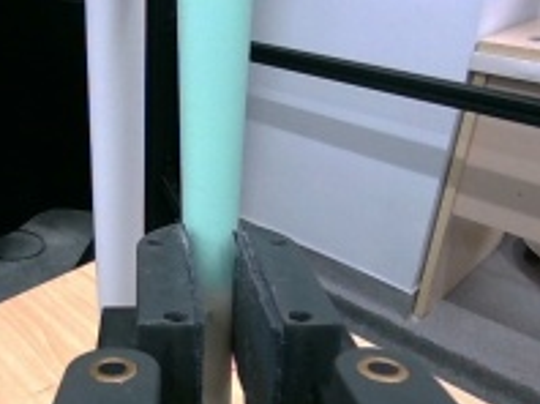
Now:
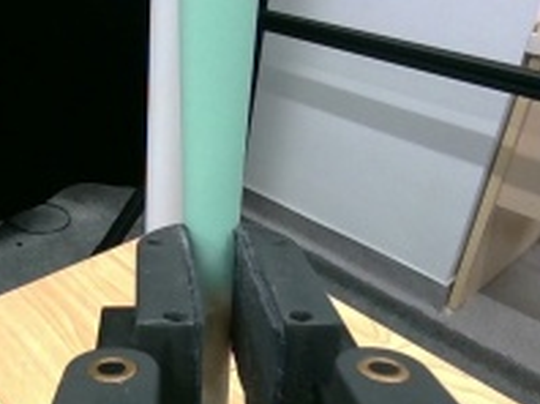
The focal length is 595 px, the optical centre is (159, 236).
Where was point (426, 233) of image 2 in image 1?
[389, 244]
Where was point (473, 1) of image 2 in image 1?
[419, 23]
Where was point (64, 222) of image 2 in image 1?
[38, 248]
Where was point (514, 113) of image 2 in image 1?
[463, 127]
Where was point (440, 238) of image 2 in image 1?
[402, 249]
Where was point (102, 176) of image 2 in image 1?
[74, 201]
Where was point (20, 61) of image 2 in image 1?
out of view
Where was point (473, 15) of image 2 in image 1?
[420, 36]
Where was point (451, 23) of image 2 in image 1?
[400, 44]
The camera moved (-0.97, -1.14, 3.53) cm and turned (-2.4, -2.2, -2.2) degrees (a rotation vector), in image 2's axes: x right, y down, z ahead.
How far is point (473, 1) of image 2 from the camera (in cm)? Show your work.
Same point in image 1: (419, 23)
Lens distortion: small
Corrected for the turn = (419, 23) rotated by (2.4, 2.2, 2.2) degrees = (460, 1)
Disparity in x = 460 - 473 = -13 px
Pixels from centre = 460 - 159 = 301 px
Depth = (focal length * move right - pixels from centre * move ahead) / disparity = (595 * (-0.97) - 301 * 3.53) / (-13) = (-577.15 - 1062.53) / (-13) = -1639.68 / (-13) = 126.1 cm
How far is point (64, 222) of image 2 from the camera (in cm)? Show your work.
Same point in image 1: (38, 248)
Lens distortion: small
Corrected for the turn = (38, 248) rotated by (2.4, 2.2, 2.2) degrees = (62, 219)
Disparity in y = 219 - 222 = -3 px, too small to triangulate
Depth ≈ 198.6 cm
